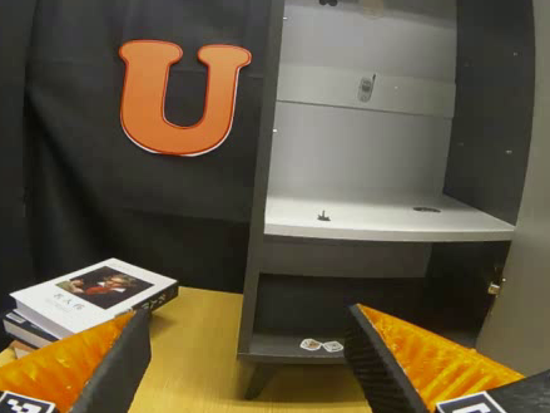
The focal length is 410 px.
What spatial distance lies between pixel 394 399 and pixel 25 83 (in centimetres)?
95.9

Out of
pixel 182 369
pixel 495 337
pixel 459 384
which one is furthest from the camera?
pixel 182 369

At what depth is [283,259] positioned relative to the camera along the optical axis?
719 millimetres

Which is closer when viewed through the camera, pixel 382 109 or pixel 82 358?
pixel 82 358

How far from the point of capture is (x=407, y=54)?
622mm

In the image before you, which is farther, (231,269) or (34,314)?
(231,269)

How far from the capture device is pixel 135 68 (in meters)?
0.785

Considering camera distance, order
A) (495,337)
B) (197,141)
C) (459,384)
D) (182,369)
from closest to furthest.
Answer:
(459,384)
(495,337)
(182,369)
(197,141)

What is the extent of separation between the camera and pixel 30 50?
0.734 m

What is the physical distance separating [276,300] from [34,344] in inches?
15.13

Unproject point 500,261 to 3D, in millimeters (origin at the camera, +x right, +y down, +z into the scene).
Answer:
(307, 98, 488)

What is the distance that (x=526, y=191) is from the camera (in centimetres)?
44.3

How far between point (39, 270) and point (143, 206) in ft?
1.201

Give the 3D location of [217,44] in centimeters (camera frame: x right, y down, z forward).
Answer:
(-12.4, -39.1, 78.8)

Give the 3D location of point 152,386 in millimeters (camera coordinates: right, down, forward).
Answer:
(-178, 317, 536)

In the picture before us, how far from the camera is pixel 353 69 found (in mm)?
627

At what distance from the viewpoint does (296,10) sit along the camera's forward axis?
59.5 cm

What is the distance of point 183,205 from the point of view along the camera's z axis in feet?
2.828

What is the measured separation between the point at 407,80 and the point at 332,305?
0.444m

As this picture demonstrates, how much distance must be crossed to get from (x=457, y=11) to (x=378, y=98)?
0.251 metres

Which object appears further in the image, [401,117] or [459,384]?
[401,117]

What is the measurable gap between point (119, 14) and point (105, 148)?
1.150ft

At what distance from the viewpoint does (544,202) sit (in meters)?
0.409
